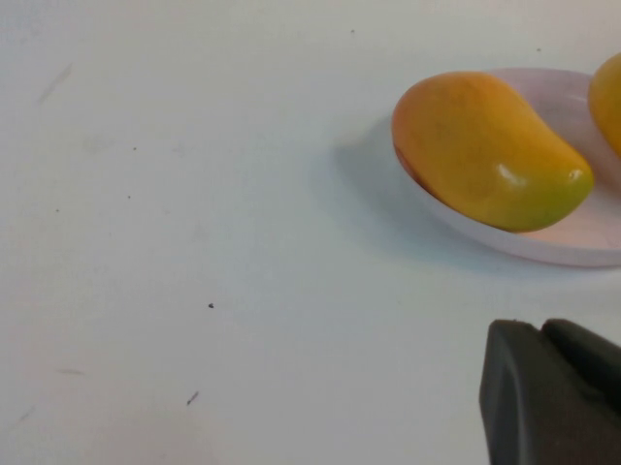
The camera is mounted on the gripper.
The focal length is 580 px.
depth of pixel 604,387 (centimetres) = 8.6
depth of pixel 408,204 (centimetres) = 33.7
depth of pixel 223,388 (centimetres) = 25.0
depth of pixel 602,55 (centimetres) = 46.7
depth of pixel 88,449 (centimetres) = 23.2
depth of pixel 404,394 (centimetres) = 24.5
